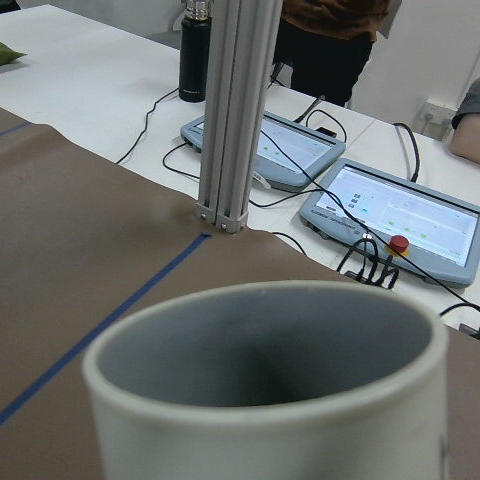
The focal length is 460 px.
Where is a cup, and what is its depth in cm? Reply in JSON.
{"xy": [272, 380], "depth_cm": 15.0}
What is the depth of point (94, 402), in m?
0.099
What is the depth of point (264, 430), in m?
0.085
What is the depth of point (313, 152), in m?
0.946
